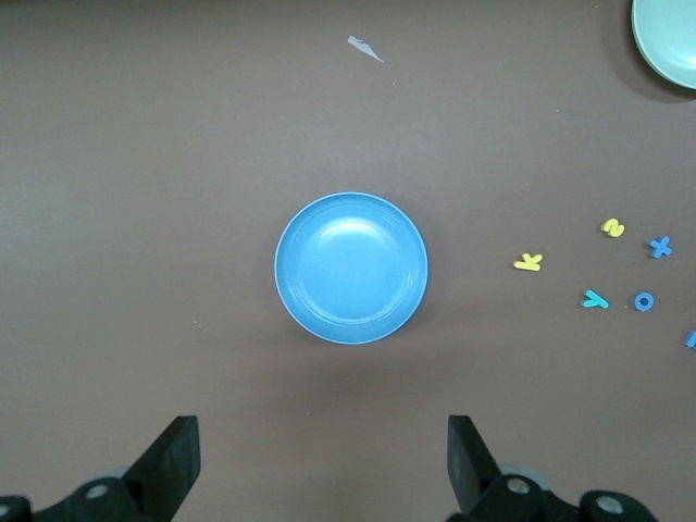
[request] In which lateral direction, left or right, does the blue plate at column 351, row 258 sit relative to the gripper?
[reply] right
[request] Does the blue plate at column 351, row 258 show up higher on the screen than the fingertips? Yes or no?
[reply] yes
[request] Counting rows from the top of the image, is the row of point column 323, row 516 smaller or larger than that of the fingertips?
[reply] larger
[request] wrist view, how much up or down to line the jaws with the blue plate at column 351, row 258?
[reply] 0.037 metres up
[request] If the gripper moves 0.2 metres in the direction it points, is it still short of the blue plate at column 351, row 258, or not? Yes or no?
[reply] yes
